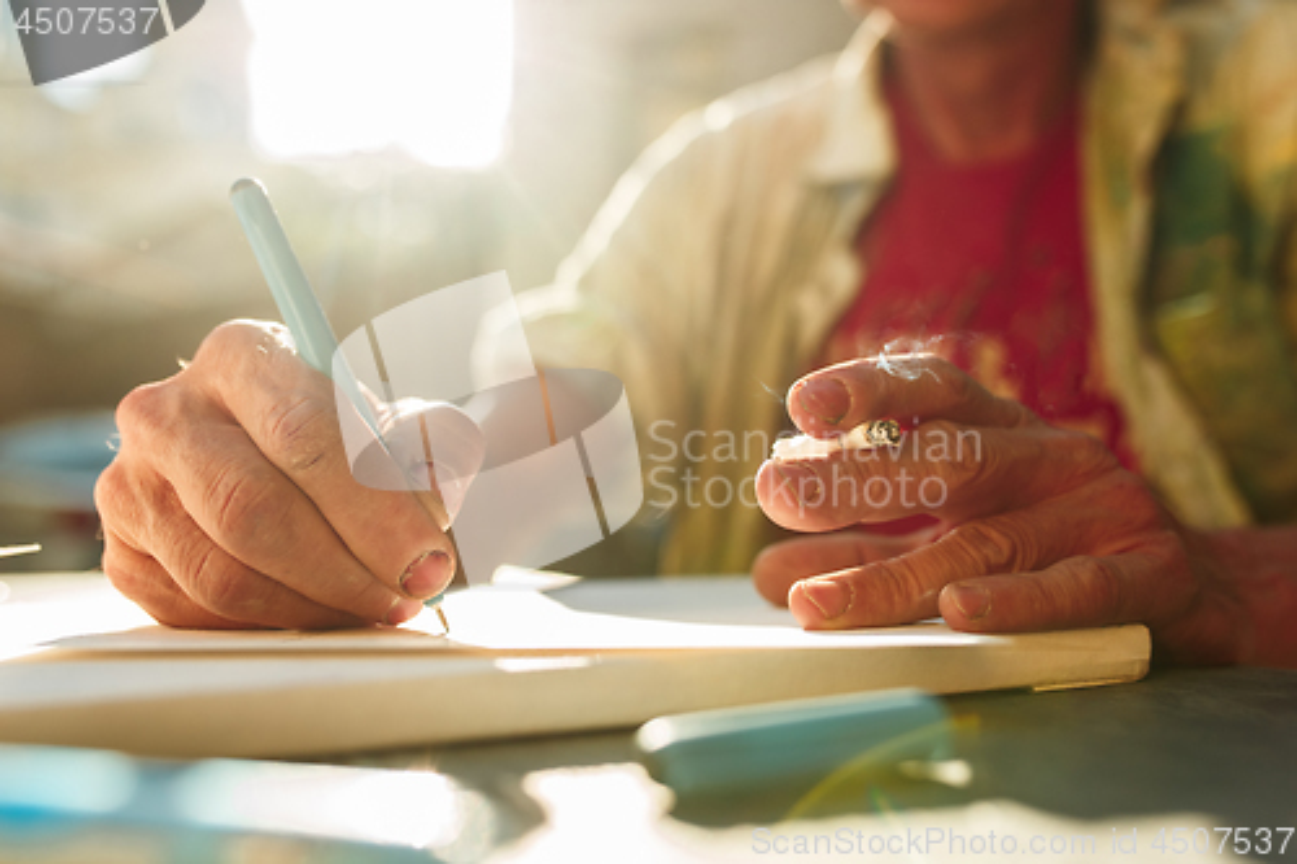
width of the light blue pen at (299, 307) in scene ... 1.0cm
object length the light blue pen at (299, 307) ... 13.0cm
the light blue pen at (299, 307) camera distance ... 26.3cm
